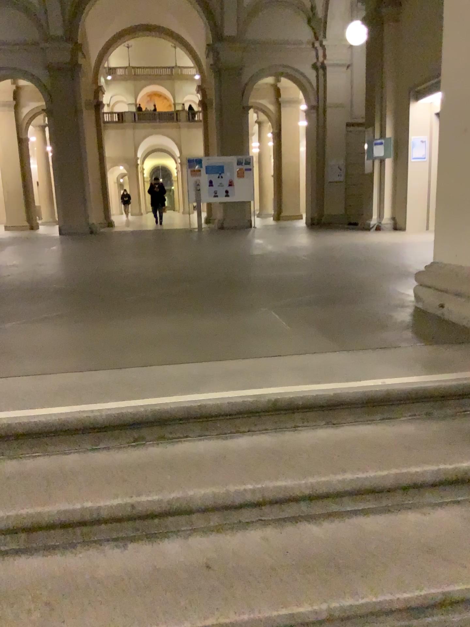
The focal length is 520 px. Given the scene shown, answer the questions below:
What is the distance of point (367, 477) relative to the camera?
1565mm

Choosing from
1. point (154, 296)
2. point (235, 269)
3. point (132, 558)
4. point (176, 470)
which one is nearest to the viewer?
point (132, 558)

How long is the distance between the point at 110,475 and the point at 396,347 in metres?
1.36

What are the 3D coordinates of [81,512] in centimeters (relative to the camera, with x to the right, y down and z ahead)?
(-44, 58, 148)

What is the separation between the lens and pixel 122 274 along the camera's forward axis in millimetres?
4797

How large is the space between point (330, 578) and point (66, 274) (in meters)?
4.05

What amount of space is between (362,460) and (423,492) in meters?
0.23

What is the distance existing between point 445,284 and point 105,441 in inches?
77.2

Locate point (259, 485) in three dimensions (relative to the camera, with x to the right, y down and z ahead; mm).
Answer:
(74, 519, 1511)

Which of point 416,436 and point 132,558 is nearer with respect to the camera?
point 132,558

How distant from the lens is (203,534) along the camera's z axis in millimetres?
1499

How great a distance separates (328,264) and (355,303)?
1.70 m

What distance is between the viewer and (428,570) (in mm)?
1353

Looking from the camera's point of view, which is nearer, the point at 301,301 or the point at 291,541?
the point at 291,541

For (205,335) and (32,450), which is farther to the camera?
(205,335)

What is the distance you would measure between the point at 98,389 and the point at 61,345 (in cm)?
74

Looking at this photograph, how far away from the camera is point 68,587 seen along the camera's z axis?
1.32 m

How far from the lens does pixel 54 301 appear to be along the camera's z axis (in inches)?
145

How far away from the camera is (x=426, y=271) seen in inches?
119

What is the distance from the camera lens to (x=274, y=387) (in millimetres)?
1869

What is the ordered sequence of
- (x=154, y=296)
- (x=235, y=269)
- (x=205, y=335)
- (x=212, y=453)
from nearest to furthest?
(x=212, y=453) < (x=205, y=335) < (x=154, y=296) < (x=235, y=269)

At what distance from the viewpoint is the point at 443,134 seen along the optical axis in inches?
112

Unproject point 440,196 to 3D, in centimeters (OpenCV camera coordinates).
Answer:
(115, -62, 290)
